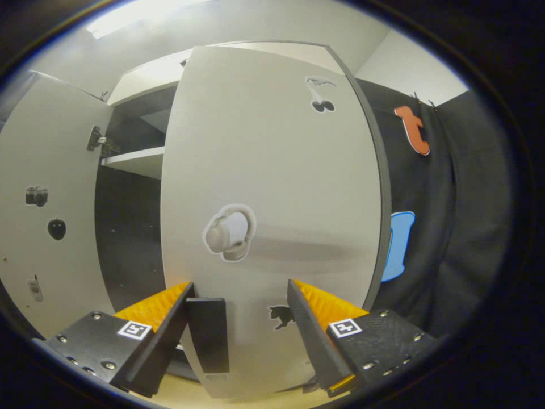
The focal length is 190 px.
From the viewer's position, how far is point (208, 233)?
0.447ft

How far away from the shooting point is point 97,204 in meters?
0.25

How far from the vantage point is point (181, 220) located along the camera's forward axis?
5.20 inches

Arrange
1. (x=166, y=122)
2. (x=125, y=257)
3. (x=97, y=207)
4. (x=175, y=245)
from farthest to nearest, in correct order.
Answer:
(x=166, y=122) → (x=125, y=257) → (x=97, y=207) → (x=175, y=245)

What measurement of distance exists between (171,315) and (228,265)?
67 millimetres

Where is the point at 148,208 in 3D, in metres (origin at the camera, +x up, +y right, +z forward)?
(-0.013, -0.368, 0.454)

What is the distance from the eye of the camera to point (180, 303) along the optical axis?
0.10 meters

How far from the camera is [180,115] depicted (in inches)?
5.30

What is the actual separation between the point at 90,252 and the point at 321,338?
405mm

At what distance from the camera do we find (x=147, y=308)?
0.08m

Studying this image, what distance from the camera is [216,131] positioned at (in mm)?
142

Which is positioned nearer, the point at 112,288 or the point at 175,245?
the point at 175,245

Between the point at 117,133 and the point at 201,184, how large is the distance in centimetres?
36.4

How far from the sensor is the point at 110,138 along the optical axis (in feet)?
0.83

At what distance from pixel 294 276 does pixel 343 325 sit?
80 mm

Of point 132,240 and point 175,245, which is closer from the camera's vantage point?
point 175,245

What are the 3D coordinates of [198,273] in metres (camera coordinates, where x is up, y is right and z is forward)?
(-0.066, -0.060, 0.133)

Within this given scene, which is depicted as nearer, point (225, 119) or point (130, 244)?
point (225, 119)

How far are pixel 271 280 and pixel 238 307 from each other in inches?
1.66

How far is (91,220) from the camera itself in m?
0.22

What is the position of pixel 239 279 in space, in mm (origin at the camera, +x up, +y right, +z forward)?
(-72, -26, 140)

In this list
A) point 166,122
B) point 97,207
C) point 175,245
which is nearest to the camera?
point 175,245

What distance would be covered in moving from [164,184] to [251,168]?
0.245ft
